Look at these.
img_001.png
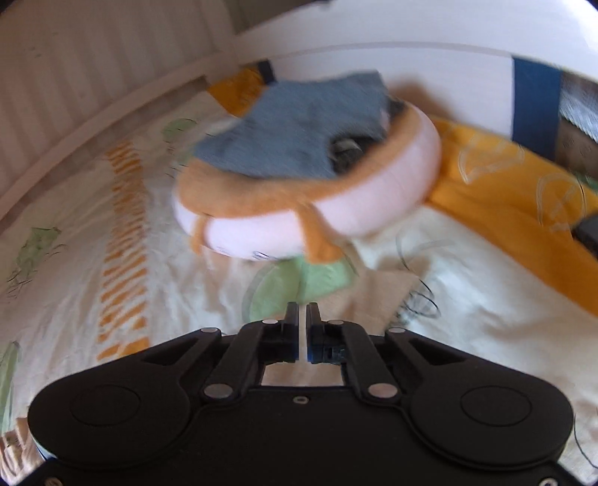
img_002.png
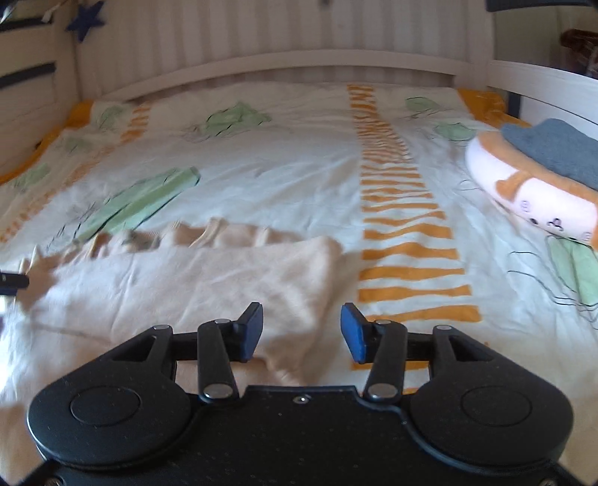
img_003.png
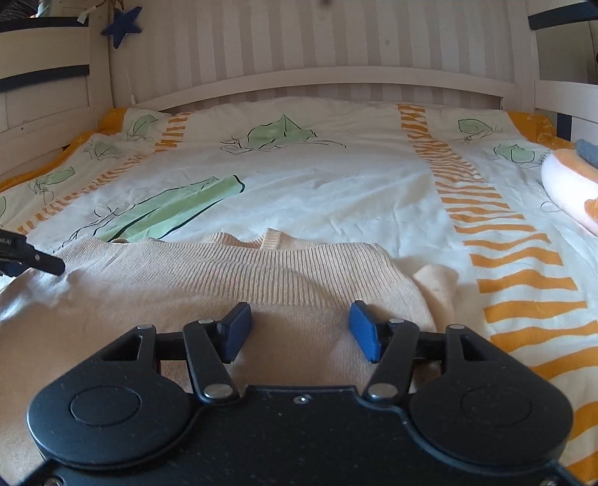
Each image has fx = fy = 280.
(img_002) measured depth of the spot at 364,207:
334mm
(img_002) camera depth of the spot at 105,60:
866mm
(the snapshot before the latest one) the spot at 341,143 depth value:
560mm
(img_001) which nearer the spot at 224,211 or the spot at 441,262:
The spot at 441,262
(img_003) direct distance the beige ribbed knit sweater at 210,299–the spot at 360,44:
1082mm
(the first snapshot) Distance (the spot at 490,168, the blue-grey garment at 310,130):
202mm
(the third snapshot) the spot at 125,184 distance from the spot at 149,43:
936mm
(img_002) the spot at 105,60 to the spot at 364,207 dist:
1434mm
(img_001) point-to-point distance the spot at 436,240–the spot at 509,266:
73mm
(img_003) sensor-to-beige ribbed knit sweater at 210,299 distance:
139mm
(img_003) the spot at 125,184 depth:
547mm
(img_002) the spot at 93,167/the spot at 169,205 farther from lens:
The spot at 93,167
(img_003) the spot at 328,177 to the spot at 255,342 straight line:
316mm
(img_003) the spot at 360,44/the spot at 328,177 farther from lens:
The spot at 360,44
